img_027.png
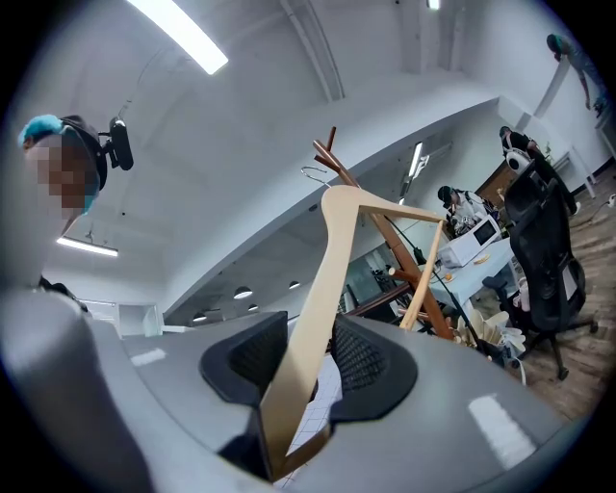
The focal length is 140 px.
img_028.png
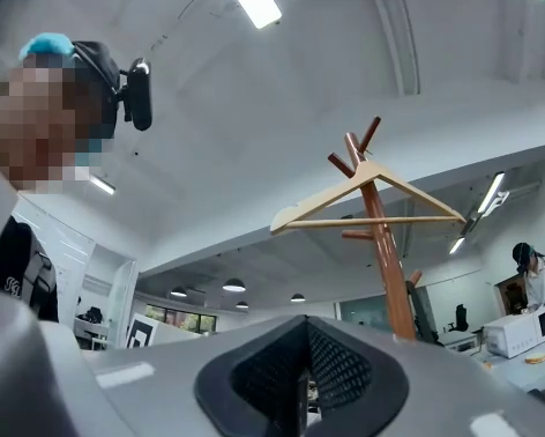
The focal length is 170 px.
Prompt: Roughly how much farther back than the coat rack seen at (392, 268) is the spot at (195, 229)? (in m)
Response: 2.34 m, approximately.

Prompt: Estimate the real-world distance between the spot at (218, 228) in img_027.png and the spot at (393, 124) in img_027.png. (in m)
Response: Estimated: 2.64 m.

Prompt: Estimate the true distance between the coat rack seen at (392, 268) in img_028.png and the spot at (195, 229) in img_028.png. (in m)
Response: About 2.68 m apart.

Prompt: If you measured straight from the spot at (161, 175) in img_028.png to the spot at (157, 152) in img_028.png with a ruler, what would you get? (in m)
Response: I'd say 0.49 m.

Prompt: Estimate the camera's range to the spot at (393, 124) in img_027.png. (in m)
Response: About 1.23 m.

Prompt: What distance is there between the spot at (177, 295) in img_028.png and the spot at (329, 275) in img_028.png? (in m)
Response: 5.16 m or so.

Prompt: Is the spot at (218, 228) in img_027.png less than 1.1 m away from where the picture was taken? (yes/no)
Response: no

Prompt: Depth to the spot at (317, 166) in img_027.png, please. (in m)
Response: It's 1.49 m away.

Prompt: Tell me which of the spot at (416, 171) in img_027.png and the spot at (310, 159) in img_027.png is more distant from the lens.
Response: The spot at (416, 171) in img_027.png, by depth.

